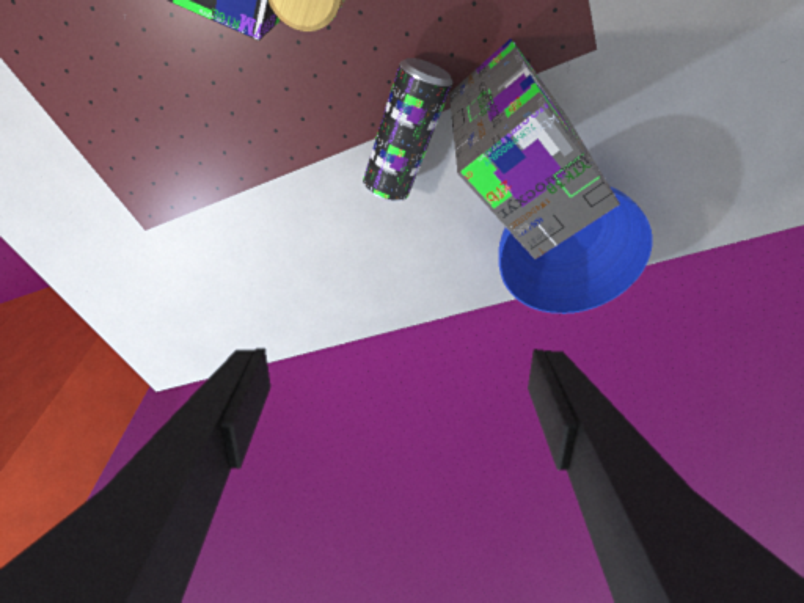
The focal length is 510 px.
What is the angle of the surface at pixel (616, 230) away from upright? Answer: Approx. 47°
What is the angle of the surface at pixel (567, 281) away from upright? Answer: Approx. 39°
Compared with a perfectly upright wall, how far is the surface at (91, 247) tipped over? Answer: Approx. 90°
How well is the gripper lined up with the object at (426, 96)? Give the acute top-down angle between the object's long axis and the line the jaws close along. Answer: Approx. 71°
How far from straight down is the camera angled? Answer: Approx. 39°
